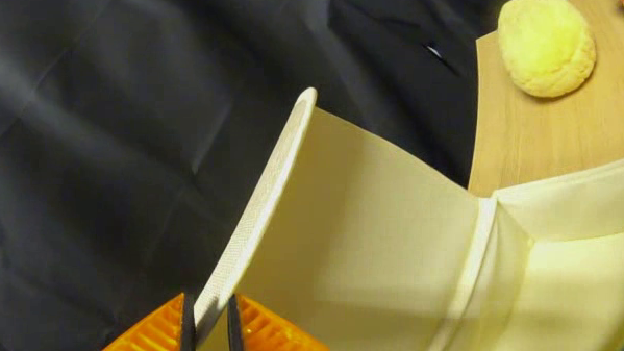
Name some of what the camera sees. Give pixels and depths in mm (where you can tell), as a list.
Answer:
- cream storage box (572, 268)
- black cloth wall (30, 132): 486 mm
- yellow round plush (546, 46)
- wooden table (614, 122)

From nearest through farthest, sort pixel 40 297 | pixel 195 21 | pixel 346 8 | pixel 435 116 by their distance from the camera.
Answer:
pixel 40 297
pixel 195 21
pixel 346 8
pixel 435 116

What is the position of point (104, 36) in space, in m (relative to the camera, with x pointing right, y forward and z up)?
(-0.424, 0.575, 0.346)

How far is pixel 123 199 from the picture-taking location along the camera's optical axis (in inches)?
22.20

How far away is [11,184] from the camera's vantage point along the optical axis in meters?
0.458

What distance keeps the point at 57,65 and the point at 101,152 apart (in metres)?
0.246

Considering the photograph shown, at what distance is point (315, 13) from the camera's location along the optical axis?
2.416 feet

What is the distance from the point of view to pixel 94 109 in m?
0.553

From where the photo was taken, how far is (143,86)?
23.95 inches

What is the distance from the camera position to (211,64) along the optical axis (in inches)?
26.62

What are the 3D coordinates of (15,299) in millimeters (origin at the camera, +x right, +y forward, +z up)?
(-537, 431, -298)

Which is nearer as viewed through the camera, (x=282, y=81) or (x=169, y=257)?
(x=169, y=257)

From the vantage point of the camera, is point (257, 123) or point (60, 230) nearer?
point (60, 230)

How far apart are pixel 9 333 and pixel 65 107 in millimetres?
562

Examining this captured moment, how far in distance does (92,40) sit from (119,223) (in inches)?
17.95

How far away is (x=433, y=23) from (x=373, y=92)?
27.9 centimetres

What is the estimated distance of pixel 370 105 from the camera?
0.836 m

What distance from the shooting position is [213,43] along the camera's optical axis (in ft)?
2.227
